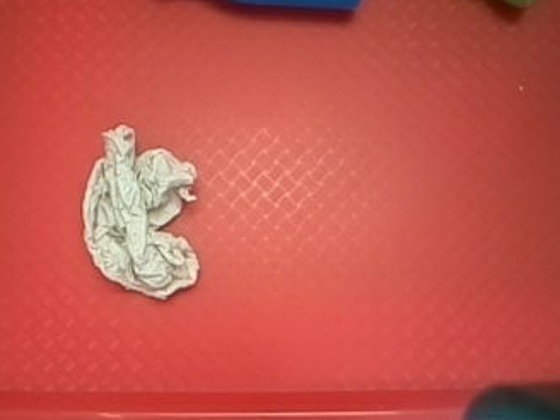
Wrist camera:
<question>How far from the camera would you say the paper at <142, 214> is? Measure in centimetres.</question>
<answer>29.1 cm</answer>
<question>Let me know the depth of point <190, 64>. Measure in centimetres.</question>
<answer>31.7 cm</answer>
<question>From where this photo was taken, how far away is point <548, 255>? Measure in centimetres.</question>
<answer>30.8 cm</answer>
<question>How far is point <198, 87> from where the picture was taken? Measure in centimetres.</question>
<answer>31.4 cm</answer>
<question>What's the camera's distance to point <299, 207>? Measure in centimetres.</question>
<answer>30.4 cm</answer>
<question>In this picture, how far from the camera is point <221, 255>? Measure in centimetres.</question>
<answer>29.7 cm</answer>
<question>Point <478, 255> — depth? Measure in centimetres.</question>
<answer>30.5 cm</answer>
<question>How far from the camera would you say point <91, 308> is? Measure in centimetres.</question>
<answer>28.7 cm</answer>
